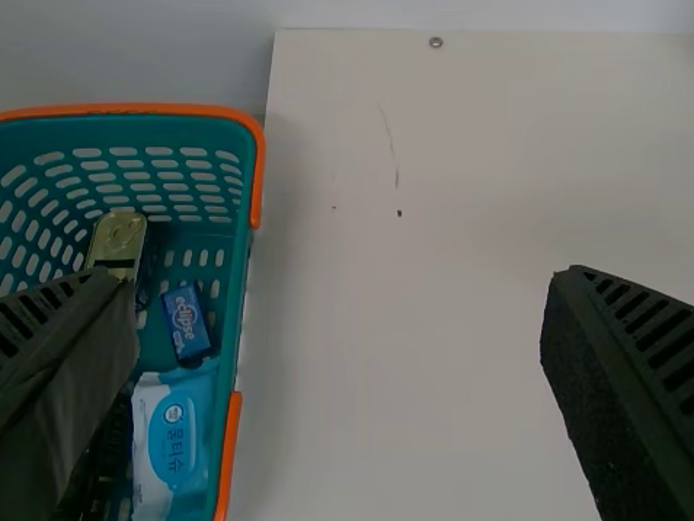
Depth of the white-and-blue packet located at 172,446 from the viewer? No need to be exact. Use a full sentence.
Relative to the camera, the white-and-blue packet located at 172,446 sits at a depth of 51 cm.
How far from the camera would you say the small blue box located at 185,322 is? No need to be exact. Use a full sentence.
From the viewpoint of this photo, the small blue box located at 185,322 is 59 cm away.
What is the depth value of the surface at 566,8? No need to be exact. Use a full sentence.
The picture puts the surface at 566,8 at a depth of 55 cm.
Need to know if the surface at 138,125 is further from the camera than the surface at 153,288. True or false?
False.
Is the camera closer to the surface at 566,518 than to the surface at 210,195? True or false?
True.
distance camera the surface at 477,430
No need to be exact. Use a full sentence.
Looking through the camera, the surface at 477,430 is about 42 cm away.
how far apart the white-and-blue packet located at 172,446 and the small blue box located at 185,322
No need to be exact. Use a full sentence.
Between the white-and-blue packet located at 172,446 and the small blue box located at 185,322, the distance is 13 cm.
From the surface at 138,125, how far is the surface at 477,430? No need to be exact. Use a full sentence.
The straight-line distance between the surface at 138,125 and the surface at 477,430 is 39 cm.
